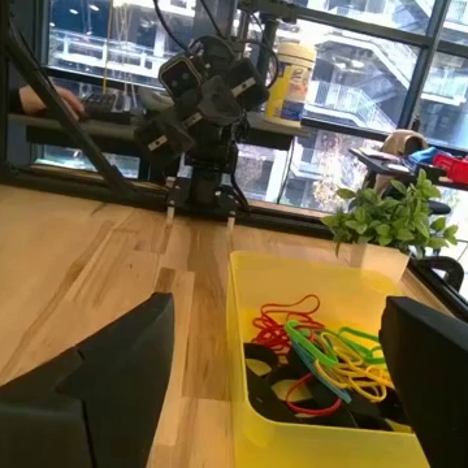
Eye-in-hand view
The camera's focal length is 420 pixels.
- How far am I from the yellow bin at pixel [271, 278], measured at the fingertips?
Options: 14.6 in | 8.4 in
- 14.6 in
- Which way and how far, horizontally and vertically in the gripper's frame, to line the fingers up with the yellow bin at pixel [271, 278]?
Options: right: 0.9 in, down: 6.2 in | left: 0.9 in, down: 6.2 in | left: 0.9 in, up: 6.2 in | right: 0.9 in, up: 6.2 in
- right: 0.9 in, down: 6.2 in
